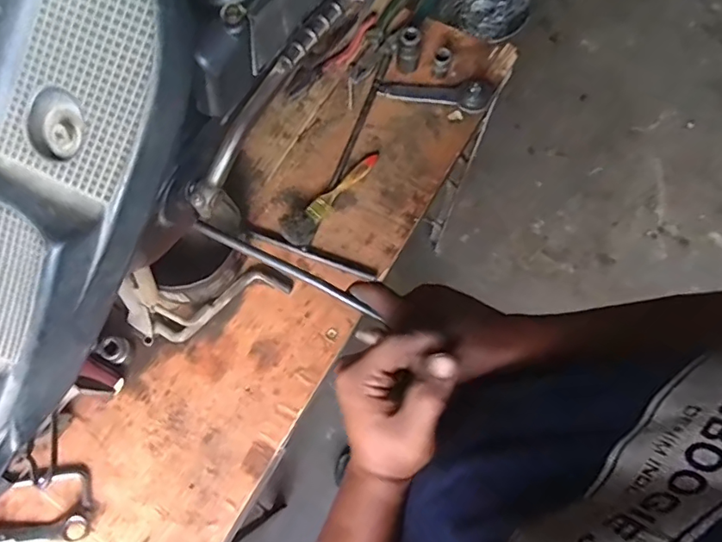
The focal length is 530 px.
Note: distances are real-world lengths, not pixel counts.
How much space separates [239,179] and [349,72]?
21.1 centimetres

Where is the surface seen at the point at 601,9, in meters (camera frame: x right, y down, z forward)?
(0.697, -0.778, 1.703)

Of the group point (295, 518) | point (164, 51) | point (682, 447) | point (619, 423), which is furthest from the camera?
point (295, 518)

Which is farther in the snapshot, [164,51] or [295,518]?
[295,518]

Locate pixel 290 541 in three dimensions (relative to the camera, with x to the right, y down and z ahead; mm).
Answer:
(-171, 633, 1210)

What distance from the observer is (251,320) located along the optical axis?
25.02 inches

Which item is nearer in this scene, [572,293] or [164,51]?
[164,51]

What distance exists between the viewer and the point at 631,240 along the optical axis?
4.739ft

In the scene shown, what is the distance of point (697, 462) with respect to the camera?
0.775ft

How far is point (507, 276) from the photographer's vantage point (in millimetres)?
1405

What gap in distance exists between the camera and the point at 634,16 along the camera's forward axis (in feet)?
5.62

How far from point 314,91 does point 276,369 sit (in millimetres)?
380

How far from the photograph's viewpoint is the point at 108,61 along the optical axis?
20.9 cm

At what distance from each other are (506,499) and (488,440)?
0.06 metres

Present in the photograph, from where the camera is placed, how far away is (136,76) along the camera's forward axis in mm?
210

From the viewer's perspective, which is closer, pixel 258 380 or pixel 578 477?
pixel 578 477

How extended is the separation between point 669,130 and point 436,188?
3.774 feet

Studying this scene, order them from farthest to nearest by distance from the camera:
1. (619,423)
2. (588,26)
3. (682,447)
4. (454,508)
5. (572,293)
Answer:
(588,26) → (572,293) → (454,508) → (619,423) → (682,447)

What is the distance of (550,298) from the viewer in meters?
1.39

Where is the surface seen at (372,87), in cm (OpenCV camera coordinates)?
(1.0, -24.7, 72.2)

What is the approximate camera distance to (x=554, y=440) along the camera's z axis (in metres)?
0.31

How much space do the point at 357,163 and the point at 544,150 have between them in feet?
3.23

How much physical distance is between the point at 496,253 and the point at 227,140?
114.5 cm
